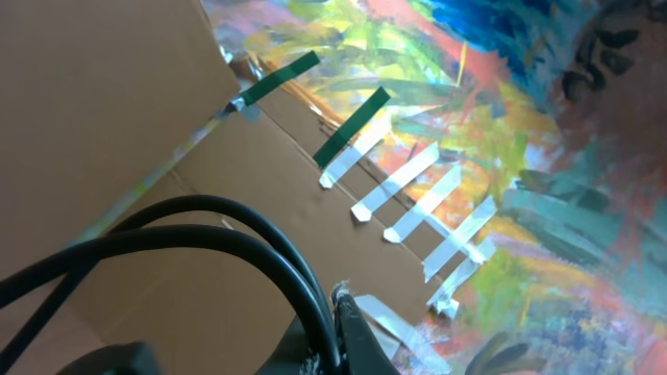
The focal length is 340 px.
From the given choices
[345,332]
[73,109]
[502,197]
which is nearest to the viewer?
[345,332]

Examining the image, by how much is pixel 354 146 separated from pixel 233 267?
1.600 feet

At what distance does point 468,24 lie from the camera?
1110 millimetres

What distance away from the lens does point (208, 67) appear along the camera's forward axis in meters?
0.773

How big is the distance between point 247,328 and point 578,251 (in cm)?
99.2

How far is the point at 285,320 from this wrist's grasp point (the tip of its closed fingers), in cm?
89.6

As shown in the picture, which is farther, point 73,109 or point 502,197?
point 502,197

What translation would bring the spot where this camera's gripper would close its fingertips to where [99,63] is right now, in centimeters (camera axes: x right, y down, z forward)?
(-37.9, -23.6, 44.7)

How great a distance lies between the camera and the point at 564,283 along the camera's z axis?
0.990 meters

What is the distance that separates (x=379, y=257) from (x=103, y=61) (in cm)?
76.9

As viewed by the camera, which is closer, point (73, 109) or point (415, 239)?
point (73, 109)

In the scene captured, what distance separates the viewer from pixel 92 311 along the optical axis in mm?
900

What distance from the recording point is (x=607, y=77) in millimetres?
1101

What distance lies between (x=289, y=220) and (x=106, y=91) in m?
0.529

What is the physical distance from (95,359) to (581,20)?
1.511 metres

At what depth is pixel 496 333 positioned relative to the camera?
0.954 metres

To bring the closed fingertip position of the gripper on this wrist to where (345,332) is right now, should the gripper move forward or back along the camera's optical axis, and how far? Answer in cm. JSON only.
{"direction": "back", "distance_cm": 2.7}

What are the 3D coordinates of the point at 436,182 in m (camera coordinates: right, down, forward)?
(0.304, -0.016, 1.015)

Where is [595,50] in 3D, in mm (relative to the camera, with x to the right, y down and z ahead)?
(868, -457, 1115)

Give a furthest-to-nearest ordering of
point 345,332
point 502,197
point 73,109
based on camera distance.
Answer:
point 502,197
point 73,109
point 345,332

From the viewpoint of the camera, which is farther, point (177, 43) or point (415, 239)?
point (415, 239)

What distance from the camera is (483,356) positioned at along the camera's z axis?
94.0 centimetres

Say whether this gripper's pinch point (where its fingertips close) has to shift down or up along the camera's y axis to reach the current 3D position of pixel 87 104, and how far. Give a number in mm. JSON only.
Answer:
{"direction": "up", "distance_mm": 179}

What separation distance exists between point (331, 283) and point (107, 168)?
0.622 m

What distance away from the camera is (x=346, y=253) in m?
0.957

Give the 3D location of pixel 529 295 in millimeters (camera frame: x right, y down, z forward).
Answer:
(569, 313, 978)

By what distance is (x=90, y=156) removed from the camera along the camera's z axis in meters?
0.687
